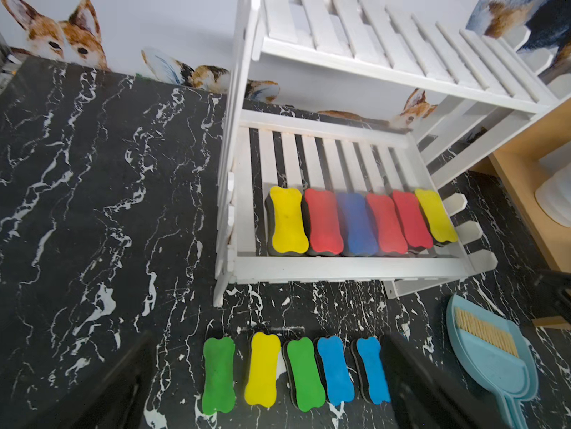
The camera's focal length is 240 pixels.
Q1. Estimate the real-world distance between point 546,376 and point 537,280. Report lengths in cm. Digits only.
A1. 18.6

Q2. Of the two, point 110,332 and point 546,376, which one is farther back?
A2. point 546,376

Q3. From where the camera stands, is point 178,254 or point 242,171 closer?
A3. point 242,171

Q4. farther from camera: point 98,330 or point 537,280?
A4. point 537,280

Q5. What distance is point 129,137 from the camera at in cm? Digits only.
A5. 40.2

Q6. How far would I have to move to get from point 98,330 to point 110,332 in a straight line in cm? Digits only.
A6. 1.4

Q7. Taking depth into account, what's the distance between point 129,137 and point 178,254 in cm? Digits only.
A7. 22.5

